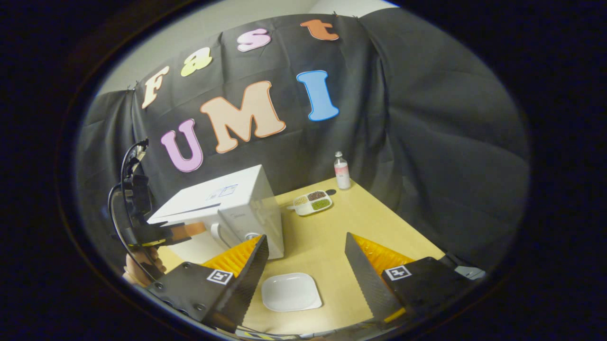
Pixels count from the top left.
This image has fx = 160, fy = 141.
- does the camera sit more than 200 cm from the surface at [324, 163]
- no
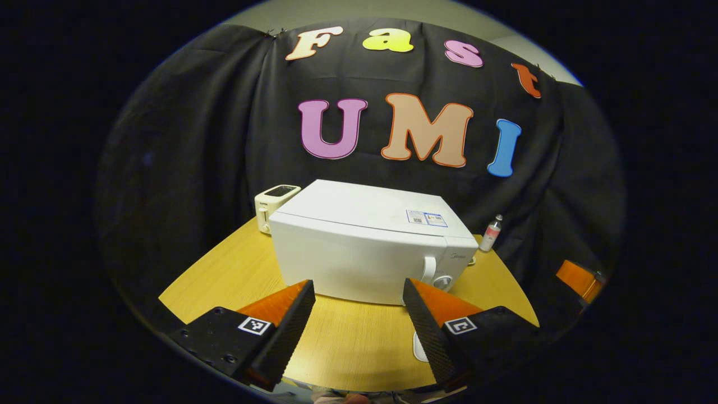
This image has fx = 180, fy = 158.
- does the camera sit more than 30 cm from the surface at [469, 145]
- yes
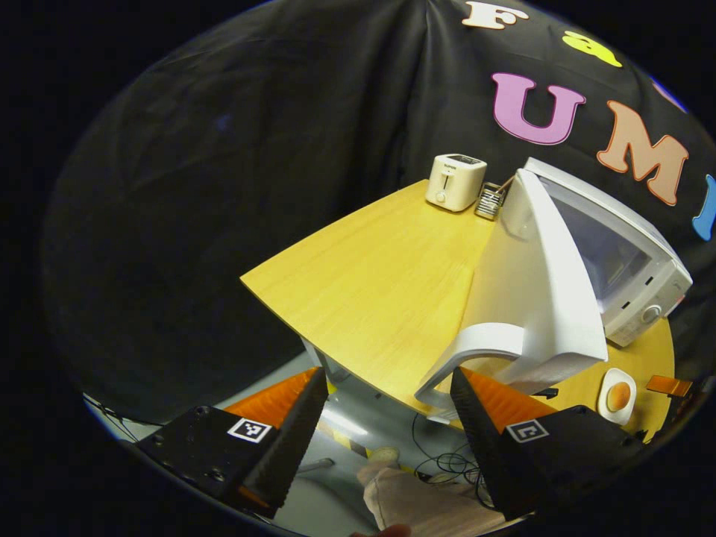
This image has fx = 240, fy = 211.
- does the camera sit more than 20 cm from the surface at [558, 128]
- yes
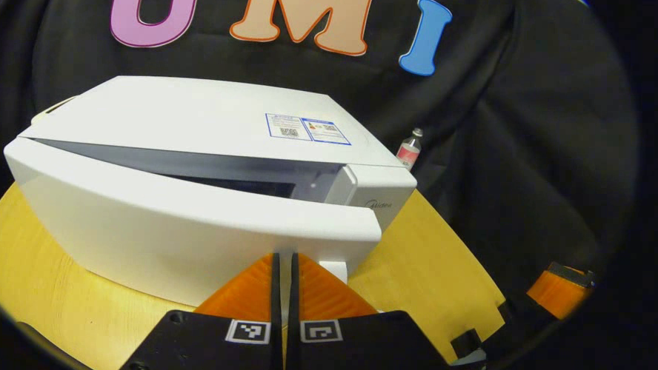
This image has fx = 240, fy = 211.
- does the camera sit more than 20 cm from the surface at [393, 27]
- yes
